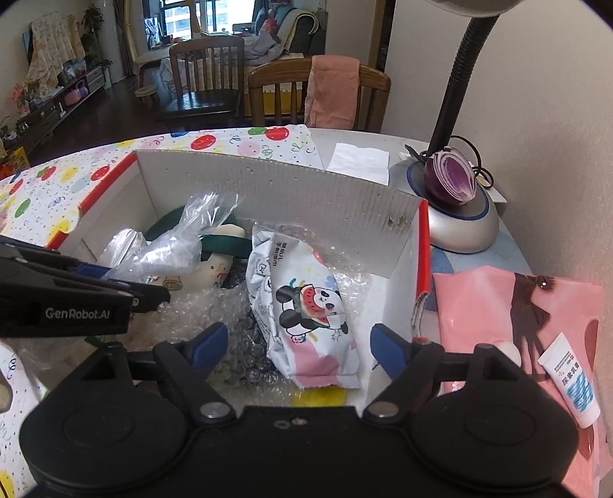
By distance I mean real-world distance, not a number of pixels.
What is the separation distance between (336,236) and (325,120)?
73.0cm

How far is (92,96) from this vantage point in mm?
2796

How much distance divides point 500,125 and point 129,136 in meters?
2.55

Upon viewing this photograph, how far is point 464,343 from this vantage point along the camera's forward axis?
228 millimetres

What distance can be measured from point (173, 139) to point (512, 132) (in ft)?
1.95

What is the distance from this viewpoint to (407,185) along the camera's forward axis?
1.104 feet

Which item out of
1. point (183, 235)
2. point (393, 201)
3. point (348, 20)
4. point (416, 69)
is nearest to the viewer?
point (183, 235)

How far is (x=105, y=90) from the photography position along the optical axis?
2.92 meters

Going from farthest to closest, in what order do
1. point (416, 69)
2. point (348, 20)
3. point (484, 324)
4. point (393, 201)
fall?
point (348, 20)
point (416, 69)
point (484, 324)
point (393, 201)

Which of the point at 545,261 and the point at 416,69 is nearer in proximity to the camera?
the point at 545,261

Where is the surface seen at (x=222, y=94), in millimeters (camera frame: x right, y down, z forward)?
(-444, -947, 1371)

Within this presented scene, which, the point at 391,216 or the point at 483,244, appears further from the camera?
the point at 483,244

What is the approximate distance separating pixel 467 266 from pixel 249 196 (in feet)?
0.84

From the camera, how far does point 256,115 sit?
2.633 feet

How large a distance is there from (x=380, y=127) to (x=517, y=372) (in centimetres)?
98.9

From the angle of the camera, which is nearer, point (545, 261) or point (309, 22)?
point (545, 261)

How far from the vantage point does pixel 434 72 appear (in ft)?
1.69

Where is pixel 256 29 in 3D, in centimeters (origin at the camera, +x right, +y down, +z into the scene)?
(-58.1, -306.1, 279.6)

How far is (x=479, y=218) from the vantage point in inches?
12.05

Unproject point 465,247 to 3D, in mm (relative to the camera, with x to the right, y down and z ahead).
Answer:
(198, -18, 304)

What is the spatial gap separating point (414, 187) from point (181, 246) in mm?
281

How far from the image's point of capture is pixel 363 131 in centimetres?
92.4

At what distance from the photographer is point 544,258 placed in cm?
31.8
